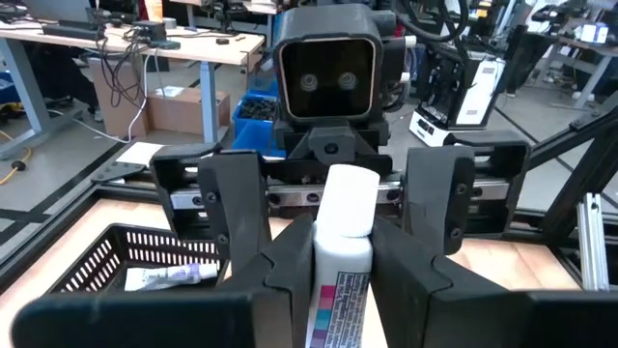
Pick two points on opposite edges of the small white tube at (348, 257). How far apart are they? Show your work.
Real size ≈ 1.6 cm
Endpoints: (313, 255), (372, 259)
Size in the image = √((372 − 313)² + (259 − 255)²) = 59 px
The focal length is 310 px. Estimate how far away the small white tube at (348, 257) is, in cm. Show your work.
Distance from the camera = focal length × real size / size in the image = 310 × 1.6 / 59 = 8.4 cm
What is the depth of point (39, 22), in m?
1.682
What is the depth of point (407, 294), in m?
0.068
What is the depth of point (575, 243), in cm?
48.7
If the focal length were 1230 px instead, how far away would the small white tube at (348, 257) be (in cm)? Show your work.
Distance from the camera = focal length × real size / size in the image = 1230 × 1.6 / 59 = 33.4 cm
